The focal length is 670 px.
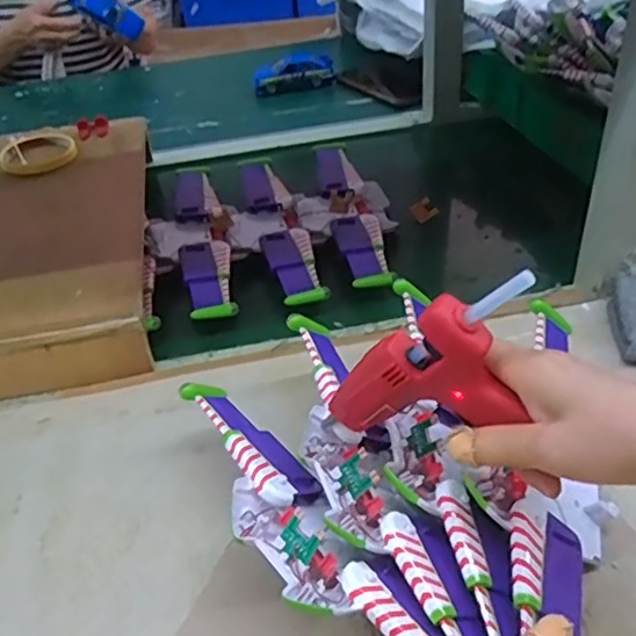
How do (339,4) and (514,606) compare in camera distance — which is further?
(339,4)

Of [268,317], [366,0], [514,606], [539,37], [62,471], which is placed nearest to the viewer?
[514,606]

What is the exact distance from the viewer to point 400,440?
435mm

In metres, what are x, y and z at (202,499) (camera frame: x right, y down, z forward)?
(-0.083, 0.130, 0.482)

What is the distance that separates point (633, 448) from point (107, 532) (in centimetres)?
34.8

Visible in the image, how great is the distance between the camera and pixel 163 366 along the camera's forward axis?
23.85 inches

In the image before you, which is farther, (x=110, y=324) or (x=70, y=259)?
(x=70, y=259)

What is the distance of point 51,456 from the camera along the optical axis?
0.531 metres

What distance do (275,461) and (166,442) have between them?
0.420 ft

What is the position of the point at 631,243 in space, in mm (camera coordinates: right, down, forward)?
(274, -65, 589)

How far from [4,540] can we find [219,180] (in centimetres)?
49.6

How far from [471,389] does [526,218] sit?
603 millimetres

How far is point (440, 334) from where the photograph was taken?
1.121 feet

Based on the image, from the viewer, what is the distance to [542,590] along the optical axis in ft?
1.195

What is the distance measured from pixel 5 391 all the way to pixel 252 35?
1527mm

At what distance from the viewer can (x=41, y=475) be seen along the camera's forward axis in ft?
1.700

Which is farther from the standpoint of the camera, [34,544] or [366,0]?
[366,0]

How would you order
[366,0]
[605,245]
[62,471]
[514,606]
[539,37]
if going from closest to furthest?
[514,606]
[62,471]
[605,245]
[539,37]
[366,0]

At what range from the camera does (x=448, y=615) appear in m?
0.357

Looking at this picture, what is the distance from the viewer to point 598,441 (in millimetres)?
309

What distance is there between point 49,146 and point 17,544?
530mm

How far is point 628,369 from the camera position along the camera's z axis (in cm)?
56.5

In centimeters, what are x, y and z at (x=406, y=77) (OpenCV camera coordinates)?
(14.0, -37.9, 106.1)
